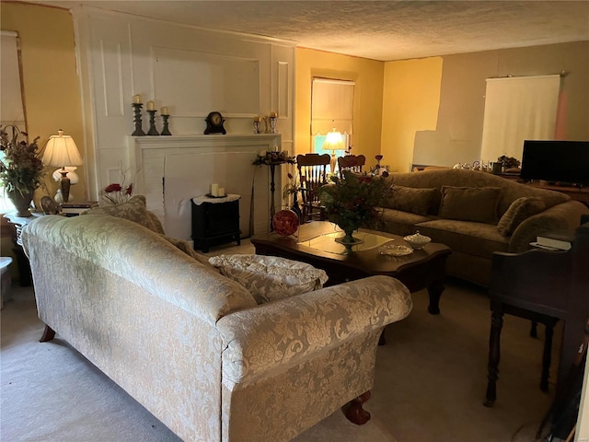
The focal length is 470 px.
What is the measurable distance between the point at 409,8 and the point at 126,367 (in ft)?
12.0

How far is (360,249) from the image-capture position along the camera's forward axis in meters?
3.45

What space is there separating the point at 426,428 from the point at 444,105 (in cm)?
588

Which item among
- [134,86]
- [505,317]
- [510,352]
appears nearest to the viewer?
[510,352]

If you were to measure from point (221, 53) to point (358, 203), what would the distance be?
9.56ft

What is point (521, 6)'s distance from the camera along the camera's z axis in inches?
158

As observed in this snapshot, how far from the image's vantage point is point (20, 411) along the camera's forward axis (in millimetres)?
2311

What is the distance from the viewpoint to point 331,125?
22.8 ft

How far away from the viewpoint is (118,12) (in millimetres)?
4355

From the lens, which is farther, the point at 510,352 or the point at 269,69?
the point at 269,69

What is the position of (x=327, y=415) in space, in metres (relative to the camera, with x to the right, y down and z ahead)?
(0.14, 0.85, 2.03)

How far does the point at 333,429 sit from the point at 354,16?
3.67 m

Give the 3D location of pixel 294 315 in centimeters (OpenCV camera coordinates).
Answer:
(0, 32, 159)

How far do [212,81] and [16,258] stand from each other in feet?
8.80

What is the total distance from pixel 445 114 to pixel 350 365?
234 inches

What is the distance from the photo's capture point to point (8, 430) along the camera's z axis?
2166 mm

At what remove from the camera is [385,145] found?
7.97 m

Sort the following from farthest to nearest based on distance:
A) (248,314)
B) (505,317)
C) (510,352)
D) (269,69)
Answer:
(269,69) > (505,317) > (510,352) > (248,314)

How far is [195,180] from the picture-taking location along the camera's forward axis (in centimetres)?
525

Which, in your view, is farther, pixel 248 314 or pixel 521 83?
pixel 521 83

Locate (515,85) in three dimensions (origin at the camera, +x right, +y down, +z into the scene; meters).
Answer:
(2.99, -1.83, 6.31)

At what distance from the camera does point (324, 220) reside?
5.05 meters
